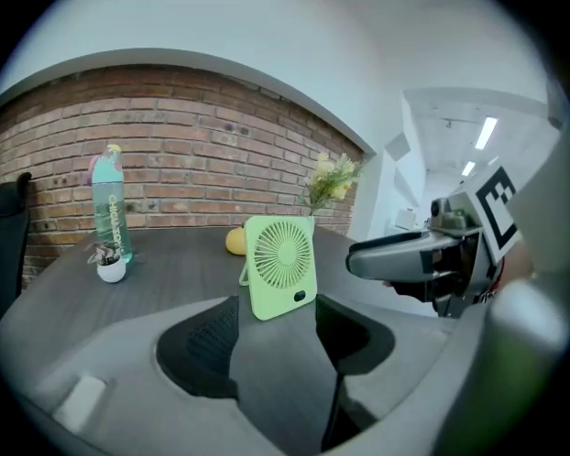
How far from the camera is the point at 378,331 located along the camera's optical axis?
0.140 ft

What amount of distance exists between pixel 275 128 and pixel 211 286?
0.718m

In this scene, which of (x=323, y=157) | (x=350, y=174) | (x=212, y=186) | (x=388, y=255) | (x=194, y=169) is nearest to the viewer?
(x=388, y=255)

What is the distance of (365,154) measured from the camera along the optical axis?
3.491ft

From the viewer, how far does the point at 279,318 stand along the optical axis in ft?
0.661

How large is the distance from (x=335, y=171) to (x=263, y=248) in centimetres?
29.6

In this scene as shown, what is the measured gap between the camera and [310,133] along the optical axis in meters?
0.720

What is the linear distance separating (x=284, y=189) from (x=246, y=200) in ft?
0.738

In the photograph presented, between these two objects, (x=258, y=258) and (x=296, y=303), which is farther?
(x=296, y=303)

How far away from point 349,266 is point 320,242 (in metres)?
0.497

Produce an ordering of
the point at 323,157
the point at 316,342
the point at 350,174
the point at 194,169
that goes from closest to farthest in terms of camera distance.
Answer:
the point at 316,342 → the point at 350,174 → the point at 323,157 → the point at 194,169

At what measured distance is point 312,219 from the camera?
46.1 cm

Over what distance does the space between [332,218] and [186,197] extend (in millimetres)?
959

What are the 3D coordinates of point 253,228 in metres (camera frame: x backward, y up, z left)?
(-0.204, -0.001, 0.047)

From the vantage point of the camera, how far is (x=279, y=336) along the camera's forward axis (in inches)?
6.64

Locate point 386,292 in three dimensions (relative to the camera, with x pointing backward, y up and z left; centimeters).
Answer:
(-29.3, -16.6, -26.2)

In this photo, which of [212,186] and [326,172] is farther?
[212,186]

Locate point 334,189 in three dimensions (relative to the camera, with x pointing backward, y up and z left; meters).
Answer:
(-0.397, 0.118, -0.148)

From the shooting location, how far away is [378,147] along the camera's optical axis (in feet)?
3.140

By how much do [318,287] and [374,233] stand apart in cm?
116.9

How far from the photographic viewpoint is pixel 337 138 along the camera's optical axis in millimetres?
856

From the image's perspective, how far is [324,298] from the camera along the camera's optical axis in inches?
3.40

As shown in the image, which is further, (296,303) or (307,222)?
(307,222)
